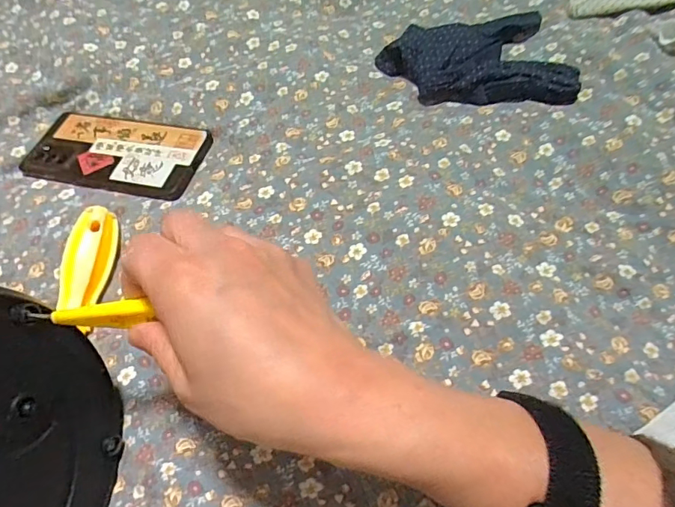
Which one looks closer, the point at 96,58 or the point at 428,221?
the point at 428,221

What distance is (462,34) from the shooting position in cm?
42.5

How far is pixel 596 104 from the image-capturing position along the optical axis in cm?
38.2

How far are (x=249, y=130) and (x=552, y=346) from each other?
29.0 centimetres

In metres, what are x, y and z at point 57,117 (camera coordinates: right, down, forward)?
(-0.271, -0.131, 0.467)

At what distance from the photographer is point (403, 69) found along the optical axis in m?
0.415

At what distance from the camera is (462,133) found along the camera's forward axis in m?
0.379

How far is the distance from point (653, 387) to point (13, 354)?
36.2 centimetres

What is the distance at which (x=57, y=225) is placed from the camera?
389 millimetres

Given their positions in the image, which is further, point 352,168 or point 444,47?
point 444,47

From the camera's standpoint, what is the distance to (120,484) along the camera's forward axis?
0.296m

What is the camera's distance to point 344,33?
1.528 feet

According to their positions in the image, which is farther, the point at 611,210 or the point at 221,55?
the point at 221,55

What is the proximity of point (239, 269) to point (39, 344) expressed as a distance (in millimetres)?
133

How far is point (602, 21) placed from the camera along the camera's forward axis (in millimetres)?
428

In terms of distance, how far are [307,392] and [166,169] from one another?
28.7cm

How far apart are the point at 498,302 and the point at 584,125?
176 mm

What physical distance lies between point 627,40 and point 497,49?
106 millimetres

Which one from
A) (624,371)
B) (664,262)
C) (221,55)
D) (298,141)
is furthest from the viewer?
(221,55)

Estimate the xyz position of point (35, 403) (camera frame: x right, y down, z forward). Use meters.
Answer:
(-0.157, 0.078, 0.244)

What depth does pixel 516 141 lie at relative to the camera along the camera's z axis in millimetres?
378

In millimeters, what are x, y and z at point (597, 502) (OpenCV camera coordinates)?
(100, 95, 174)

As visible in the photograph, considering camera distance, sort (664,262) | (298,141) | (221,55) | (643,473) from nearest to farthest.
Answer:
(643,473), (664,262), (298,141), (221,55)
